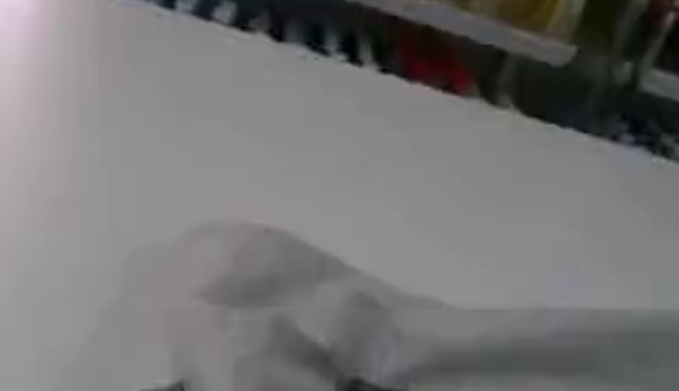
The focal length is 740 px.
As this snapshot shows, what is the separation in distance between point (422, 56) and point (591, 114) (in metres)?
0.32

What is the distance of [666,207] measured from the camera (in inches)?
22.26

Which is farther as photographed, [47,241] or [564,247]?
[564,247]

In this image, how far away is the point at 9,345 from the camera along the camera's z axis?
223mm

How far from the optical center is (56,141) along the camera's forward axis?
0.35 metres

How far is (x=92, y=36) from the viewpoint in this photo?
482 mm

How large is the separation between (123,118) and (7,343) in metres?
0.19

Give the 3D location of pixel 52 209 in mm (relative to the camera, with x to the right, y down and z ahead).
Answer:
(-122, 6, 296)

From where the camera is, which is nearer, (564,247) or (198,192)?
(198,192)

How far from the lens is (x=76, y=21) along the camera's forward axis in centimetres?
49.7

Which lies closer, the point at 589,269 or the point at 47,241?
the point at 47,241

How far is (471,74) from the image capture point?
5.176 feet

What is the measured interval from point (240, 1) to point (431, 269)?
1.20 meters

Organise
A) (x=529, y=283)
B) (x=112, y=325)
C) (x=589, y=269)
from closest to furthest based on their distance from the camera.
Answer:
(x=112, y=325) → (x=529, y=283) → (x=589, y=269)

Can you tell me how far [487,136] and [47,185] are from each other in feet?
1.16

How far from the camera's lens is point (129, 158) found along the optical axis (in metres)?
0.36

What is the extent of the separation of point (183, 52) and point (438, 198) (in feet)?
0.69

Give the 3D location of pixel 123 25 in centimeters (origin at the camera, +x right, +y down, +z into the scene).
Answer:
(-15.7, -12.3, 51.8)

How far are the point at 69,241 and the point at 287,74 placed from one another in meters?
0.29

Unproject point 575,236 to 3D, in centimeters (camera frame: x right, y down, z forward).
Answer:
(13.9, 2.5, 46.4)

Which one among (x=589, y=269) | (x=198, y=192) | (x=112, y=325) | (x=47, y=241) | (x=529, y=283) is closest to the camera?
(x=112, y=325)

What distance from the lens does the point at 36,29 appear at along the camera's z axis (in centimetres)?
46.1

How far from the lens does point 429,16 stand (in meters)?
1.34
